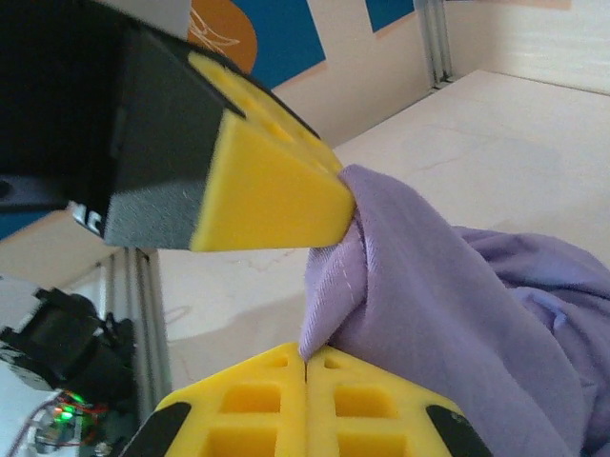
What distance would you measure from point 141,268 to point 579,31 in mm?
764

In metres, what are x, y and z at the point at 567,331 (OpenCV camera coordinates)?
(0.187, 0.073, 0.262)

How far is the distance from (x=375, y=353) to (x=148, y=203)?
70 mm

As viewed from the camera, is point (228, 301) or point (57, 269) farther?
point (57, 269)

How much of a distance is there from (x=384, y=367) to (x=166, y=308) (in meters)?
0.498

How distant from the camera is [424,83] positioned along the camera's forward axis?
2.645 feet

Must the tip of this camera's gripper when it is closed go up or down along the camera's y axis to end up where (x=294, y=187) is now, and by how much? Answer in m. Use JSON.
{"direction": "up", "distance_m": 0.044}

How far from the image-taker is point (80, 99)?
103mm

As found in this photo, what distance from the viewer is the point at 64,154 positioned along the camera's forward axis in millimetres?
107

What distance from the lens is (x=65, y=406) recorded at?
1.434 ft

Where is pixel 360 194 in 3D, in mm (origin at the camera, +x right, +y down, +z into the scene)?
(15, -9, 96)

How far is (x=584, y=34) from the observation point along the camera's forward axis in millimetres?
517

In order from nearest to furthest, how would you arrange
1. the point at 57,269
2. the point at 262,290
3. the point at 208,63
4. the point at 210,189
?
the point at 210,189 < the point at 208,63 < the point at 262,290 < the point at 57,269

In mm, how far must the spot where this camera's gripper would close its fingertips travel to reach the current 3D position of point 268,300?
388

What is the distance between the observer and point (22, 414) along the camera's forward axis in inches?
19.08

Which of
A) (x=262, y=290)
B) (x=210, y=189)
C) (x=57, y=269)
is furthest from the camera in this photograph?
(x=57, y=269)

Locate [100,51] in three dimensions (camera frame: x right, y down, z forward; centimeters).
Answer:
(-5.5, -4.8, 10.0)

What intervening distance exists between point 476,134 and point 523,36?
190 mm

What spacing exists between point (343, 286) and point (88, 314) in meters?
0.405

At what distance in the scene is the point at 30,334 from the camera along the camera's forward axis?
0.358m

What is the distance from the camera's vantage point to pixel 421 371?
3.94 inches

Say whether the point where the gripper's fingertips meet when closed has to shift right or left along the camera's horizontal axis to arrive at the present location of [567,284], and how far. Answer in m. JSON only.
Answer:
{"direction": "right", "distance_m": 0.224}

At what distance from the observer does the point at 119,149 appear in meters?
0.107

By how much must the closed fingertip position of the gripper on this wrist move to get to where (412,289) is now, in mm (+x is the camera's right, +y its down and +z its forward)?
(28, -17, 6)

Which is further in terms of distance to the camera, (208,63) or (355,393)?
(208,63)

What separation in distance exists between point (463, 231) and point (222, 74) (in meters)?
0.373

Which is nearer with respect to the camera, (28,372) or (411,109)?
(28,372)
